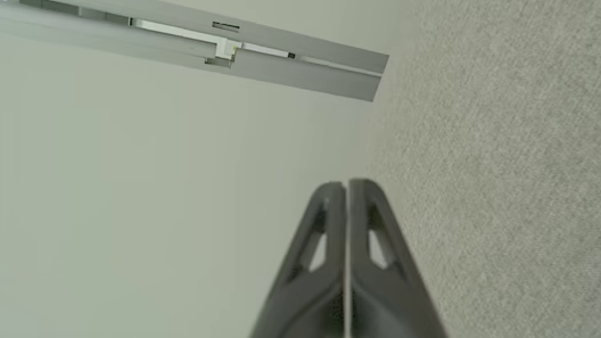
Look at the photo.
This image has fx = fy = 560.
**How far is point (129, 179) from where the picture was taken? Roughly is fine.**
About 87 centimetres

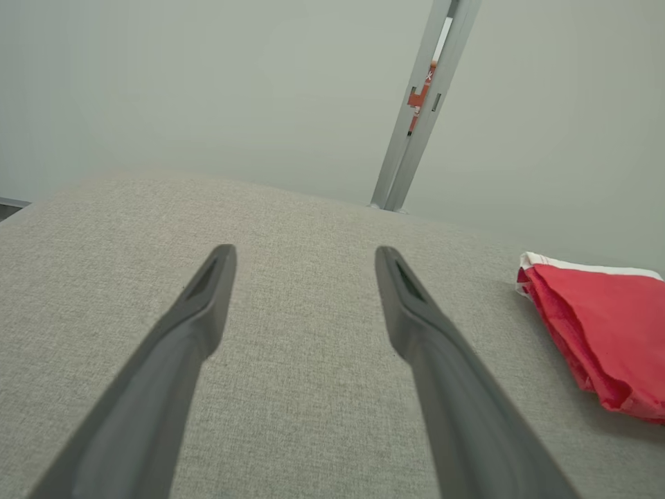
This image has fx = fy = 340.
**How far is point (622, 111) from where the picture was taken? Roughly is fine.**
About 71 centimetres

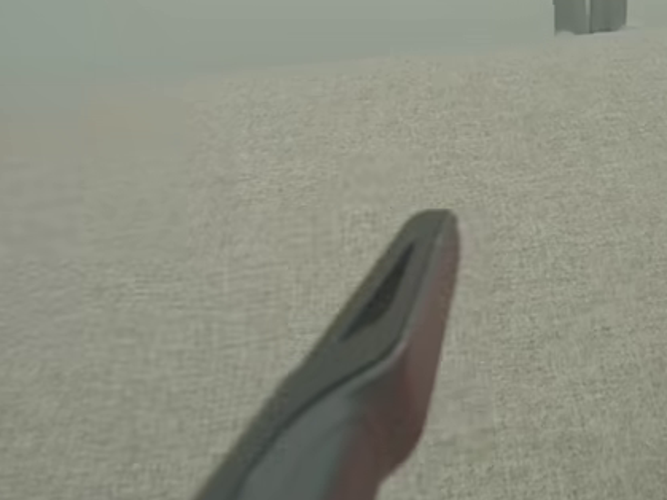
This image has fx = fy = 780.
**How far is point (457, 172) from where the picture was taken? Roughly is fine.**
About 32 centimetres

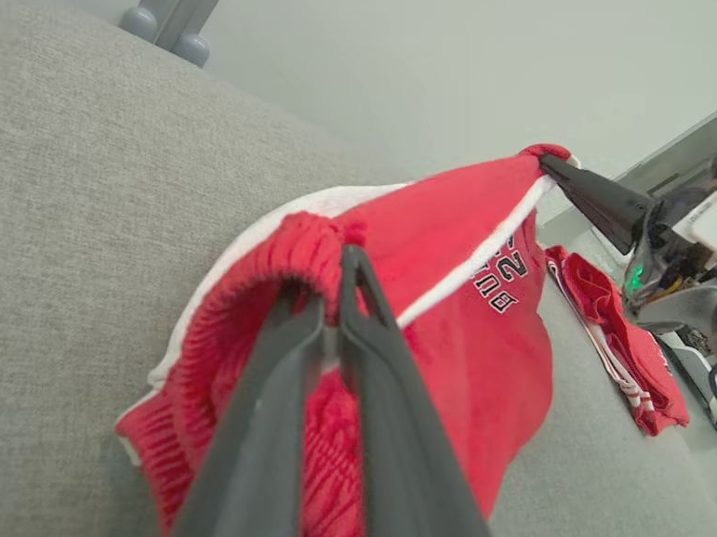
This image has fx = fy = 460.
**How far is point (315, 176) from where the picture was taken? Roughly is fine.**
About 28 centimetres

